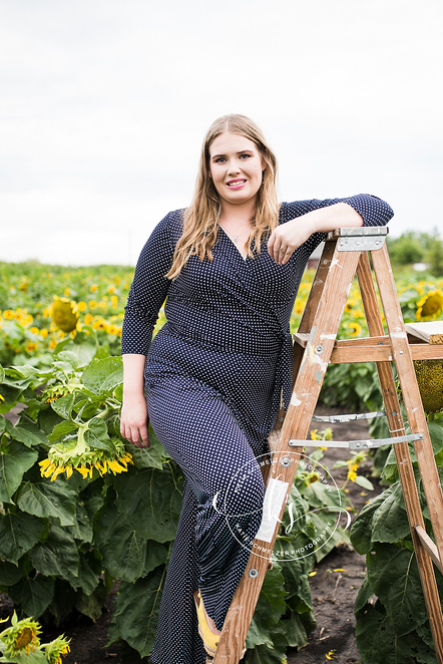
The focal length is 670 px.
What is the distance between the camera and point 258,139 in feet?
6.69

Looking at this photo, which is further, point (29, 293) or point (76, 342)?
point (29, 293)

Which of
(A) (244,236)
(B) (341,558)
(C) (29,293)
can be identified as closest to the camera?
(A) (244,236)

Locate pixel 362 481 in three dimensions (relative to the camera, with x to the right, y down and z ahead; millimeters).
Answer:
(722, 768, 3388)

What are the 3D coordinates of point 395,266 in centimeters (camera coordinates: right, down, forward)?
(1129, -426, 4339)

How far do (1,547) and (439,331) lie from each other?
1605mm

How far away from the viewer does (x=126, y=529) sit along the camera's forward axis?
85.0 inches

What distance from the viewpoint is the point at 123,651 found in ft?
7.89

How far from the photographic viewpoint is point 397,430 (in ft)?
6.34

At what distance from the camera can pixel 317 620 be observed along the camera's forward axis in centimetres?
282

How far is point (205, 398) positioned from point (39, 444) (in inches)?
30.6

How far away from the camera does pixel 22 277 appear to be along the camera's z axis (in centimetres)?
1439

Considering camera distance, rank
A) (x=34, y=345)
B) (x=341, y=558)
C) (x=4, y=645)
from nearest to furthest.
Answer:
(x=4, y=645), (x=341, y=558), (x=34, y=345)

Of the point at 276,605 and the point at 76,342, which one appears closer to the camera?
the point at 276,605

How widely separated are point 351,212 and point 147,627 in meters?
1.48

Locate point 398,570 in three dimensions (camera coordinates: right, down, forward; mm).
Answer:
(563, 757, 2087)

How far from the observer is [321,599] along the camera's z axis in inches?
118

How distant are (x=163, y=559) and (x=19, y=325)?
2839mm

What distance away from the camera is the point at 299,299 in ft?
31.3

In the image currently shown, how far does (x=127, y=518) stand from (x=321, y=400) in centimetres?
507

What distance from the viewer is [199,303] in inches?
76.6

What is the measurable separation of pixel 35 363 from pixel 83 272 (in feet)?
53.6

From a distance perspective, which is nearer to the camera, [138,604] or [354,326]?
[138,604]
